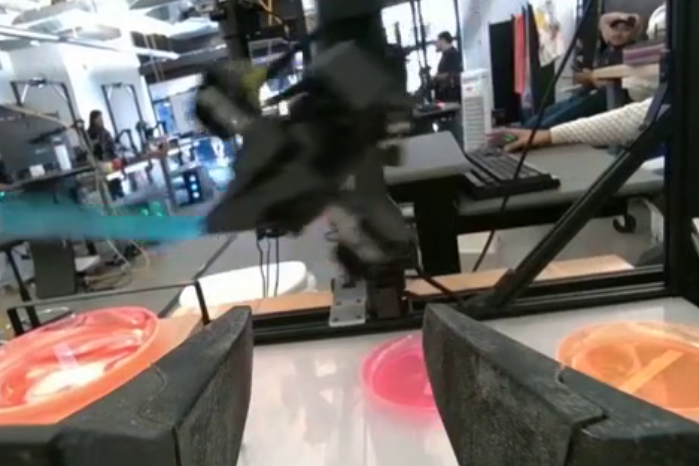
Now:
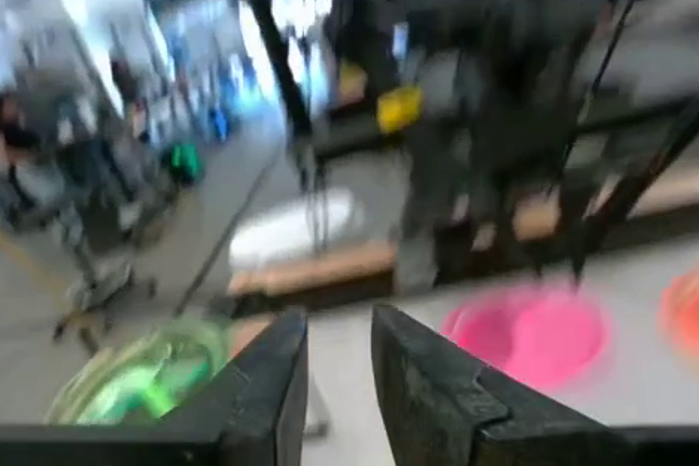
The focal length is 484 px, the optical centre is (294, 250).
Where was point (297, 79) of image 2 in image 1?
hidden
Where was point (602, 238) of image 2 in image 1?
[510, 301]
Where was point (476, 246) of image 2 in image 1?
[405, 294]
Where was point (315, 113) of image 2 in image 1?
hidden
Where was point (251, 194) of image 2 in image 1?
[212, 258]
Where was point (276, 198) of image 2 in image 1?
[236, 265]
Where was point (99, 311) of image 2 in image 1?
hidden
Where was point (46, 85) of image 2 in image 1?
[28, 125]
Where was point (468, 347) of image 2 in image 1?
[384, 383]
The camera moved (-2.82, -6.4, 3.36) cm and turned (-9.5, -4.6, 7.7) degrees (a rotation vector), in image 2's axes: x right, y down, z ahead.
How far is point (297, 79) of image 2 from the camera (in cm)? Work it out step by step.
In image 1: hidden, so can't triangulate
Depth by eye ≈ 97.1 cm
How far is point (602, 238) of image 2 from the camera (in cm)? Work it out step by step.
In image 1: (510, 301)
Lens distortion: small
With the camera's turn undone = (510, 301) rotated by (9.5, 4.6, -7.7) degrees = (558, 188)
Disparity in y = 188 − 238 = -50 px
Pixels from centre = 188 − 250 = -62 px
Depth = (focal length × move down − pixels from centre × move ahead) / disparity = (484 × (-6.4) − (-62) × 3.36) / (-50) = (-3097.6 − (-208.32)) / (-50) = -2889.28 / (-50) = 57.8 cm
